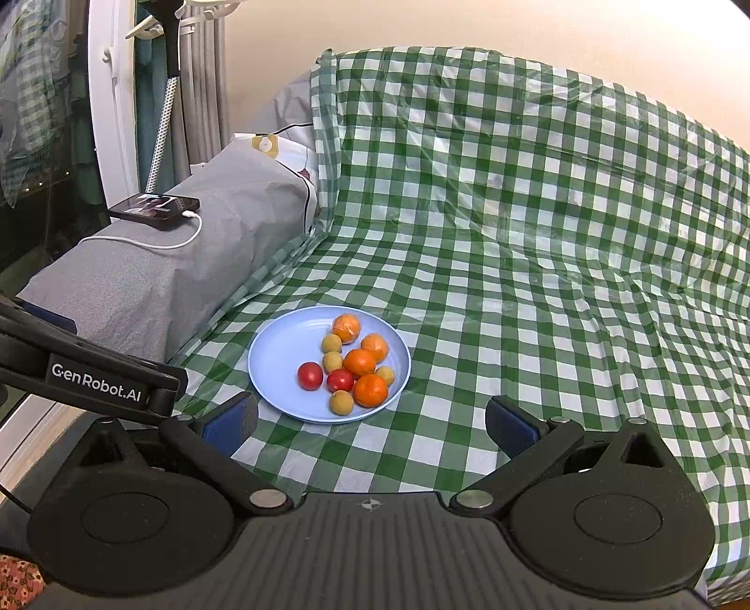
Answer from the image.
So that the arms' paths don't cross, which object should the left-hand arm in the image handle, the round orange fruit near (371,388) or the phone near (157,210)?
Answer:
The phone
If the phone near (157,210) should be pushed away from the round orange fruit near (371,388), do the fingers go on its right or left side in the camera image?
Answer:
Right
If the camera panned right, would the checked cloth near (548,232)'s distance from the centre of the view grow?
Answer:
No
